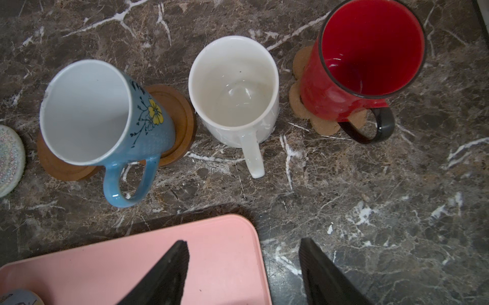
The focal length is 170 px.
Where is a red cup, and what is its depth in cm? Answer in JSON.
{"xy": [367, 55], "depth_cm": 19.4}
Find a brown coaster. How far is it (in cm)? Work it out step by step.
Pixel: (170, 98)
Opposite edges: (167, 85), (180, 158)
Apparent size = sqrt((180 - 167)**2 + (158 - 85)**2) = 74 px
Actual size ~ 9.9 cm
Distance from the camera = focal length * actual size / apparent size = 170 * 9.9 / 74 = 22.7 cm
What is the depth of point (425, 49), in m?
0.14
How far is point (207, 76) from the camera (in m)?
0.18
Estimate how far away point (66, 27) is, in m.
0.28
